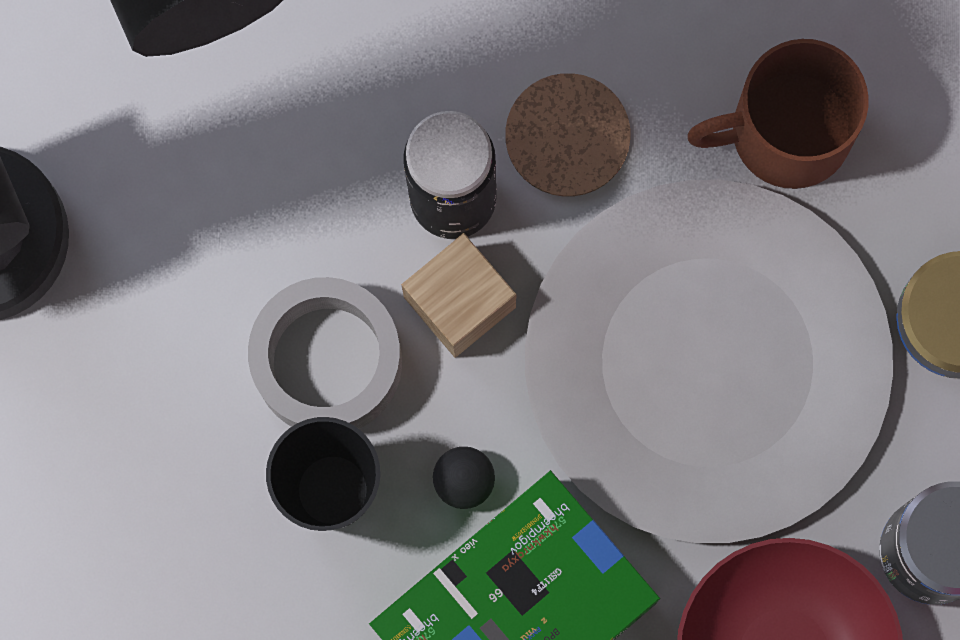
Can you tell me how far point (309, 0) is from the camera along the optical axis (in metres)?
2.035

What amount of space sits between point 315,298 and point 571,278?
7.07 inches

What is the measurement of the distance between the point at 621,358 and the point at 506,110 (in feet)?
0.640

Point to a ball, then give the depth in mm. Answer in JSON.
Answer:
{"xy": [463, 477], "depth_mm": 1935}

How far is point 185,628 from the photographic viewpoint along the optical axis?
1.963 metres

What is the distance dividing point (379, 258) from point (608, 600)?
0.974 feet

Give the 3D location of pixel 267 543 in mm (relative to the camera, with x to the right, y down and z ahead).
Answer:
(-147, 154, 1972)

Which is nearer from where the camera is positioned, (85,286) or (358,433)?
(358,433)

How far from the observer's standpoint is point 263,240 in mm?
2007

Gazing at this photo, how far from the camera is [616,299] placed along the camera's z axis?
1.992 m

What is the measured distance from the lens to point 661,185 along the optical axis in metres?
1.994

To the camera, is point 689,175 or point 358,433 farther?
point 689,175

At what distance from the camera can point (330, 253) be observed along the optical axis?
6.578 ft

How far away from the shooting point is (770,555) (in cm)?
193.9

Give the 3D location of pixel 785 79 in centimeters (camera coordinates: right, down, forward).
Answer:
(21.6, -17.0, 201.8)

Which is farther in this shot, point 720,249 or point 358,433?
point 720,249

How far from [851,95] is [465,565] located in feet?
1.384

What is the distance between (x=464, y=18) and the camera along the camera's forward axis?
203.2 cm
